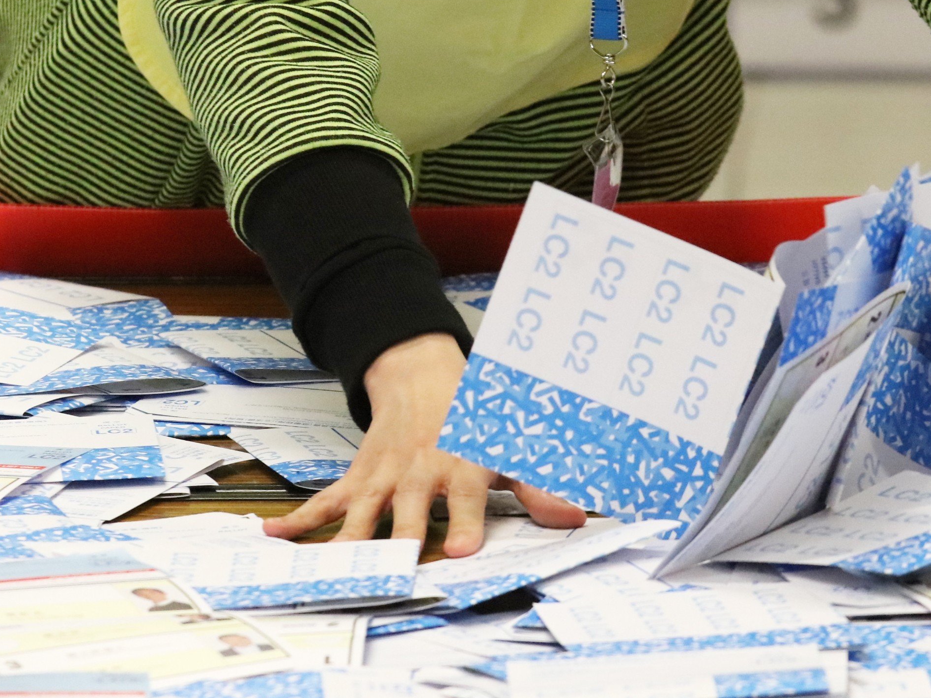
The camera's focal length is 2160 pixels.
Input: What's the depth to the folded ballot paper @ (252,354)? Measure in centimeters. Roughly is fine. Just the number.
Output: 136
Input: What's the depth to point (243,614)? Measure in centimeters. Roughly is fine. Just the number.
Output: 96
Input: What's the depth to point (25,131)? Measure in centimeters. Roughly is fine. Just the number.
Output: 160
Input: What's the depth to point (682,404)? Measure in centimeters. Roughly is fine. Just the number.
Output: 102
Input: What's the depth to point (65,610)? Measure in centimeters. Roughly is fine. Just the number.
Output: 94
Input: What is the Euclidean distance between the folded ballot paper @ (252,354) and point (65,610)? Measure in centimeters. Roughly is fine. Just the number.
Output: 44
